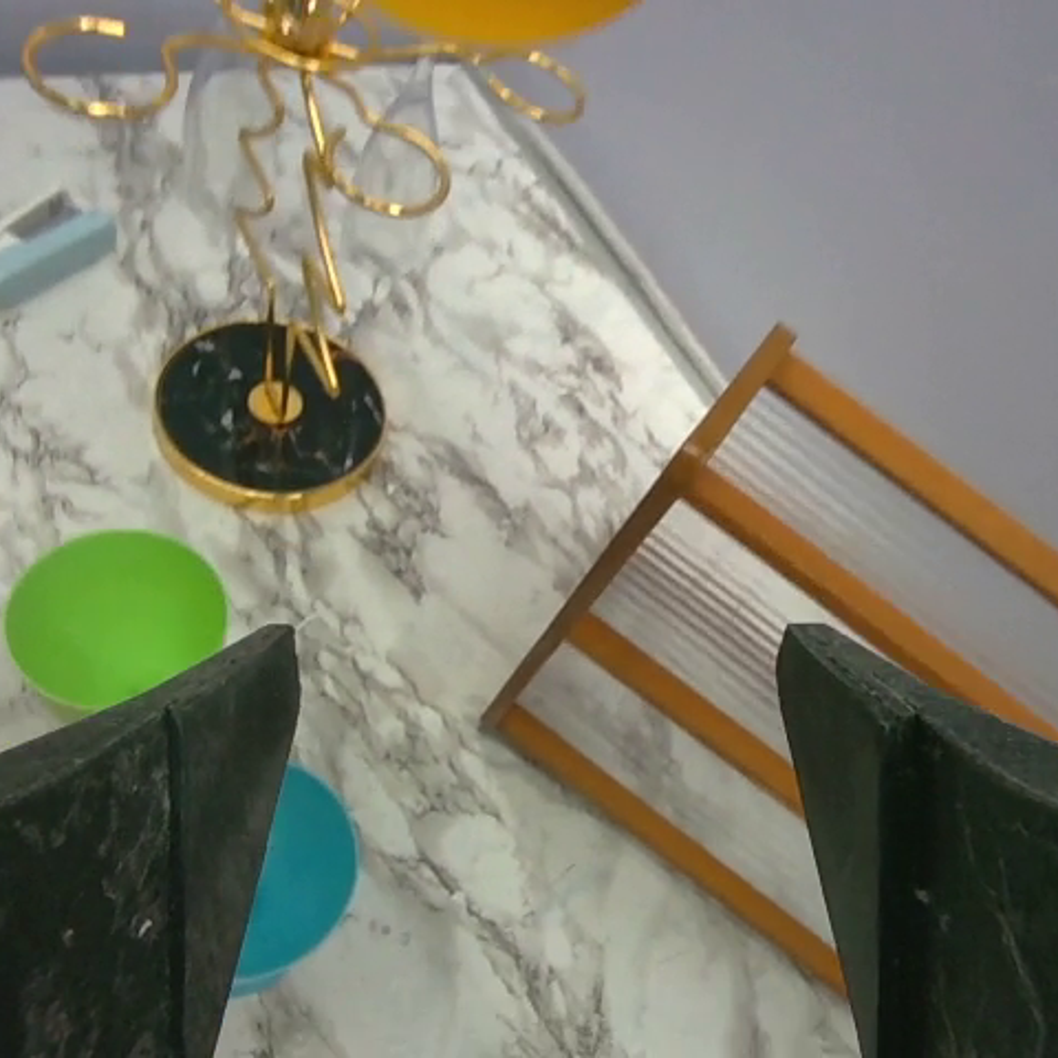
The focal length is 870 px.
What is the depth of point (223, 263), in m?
0.676
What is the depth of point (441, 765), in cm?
53.8
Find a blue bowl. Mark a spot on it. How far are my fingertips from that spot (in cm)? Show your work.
Where the fingertips would meet: pixel (539, 639), depth ≈ 14.9 cm
Blue bowl: pixel (307, 880), depth ≈ 34.9 cm
Forward = object depth - fingertip depth = 34.9 - 14.9 = 20.0 cm
Right of the fingertips ≈ -10.3 cm
Down from the fingertips ≈ 12.2 cm
Straight-line distance = √(forward² + right² + down²) = √(20.0² + (-10.3)² + 12.2²) = 25.6 cm
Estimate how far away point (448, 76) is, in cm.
90.3
